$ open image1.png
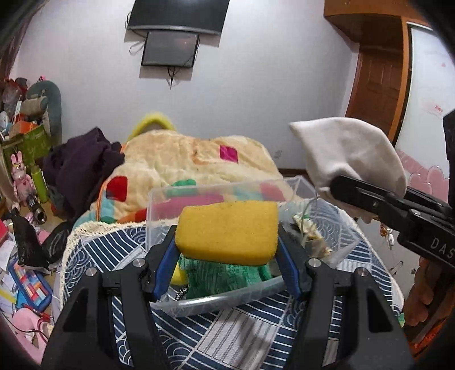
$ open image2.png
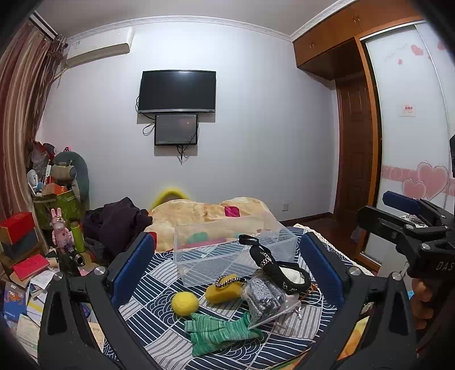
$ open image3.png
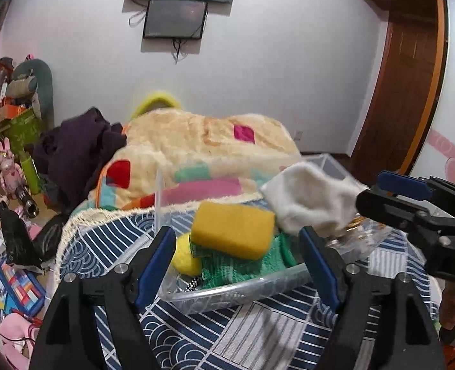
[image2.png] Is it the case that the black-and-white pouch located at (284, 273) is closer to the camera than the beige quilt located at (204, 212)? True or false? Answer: true
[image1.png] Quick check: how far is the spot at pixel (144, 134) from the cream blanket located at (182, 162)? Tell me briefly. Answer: About 248 millimeters apart.
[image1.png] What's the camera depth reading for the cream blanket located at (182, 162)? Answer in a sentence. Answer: It's 623 millimeters away.
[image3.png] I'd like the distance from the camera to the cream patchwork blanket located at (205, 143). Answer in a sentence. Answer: I'd say 631 millimeters.
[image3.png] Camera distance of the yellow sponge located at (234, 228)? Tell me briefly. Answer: 147 millimeters or so.
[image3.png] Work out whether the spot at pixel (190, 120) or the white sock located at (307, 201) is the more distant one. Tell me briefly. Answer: The spot at pixel (190, 120), by depth.
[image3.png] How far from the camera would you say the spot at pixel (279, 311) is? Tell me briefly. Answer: Looks like 170 millimeters.
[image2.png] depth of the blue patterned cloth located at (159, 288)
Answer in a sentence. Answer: I'd say 296 millimeters.
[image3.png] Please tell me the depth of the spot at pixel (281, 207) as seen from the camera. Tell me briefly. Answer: Maybe 180 millimeters.
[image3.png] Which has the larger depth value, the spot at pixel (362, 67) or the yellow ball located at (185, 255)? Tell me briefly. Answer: the spot at pixel (362, 67)
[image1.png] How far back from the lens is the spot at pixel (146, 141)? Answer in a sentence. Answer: The camera is 648 millimeters from the spot at pixel (146, 141).
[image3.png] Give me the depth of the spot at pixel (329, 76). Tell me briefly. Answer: 1467 millimeters or so.
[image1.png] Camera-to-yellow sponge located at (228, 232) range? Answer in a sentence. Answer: It's about 101 millimeters away.
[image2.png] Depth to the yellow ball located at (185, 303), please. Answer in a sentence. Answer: Its depth is about 231 millimeters.
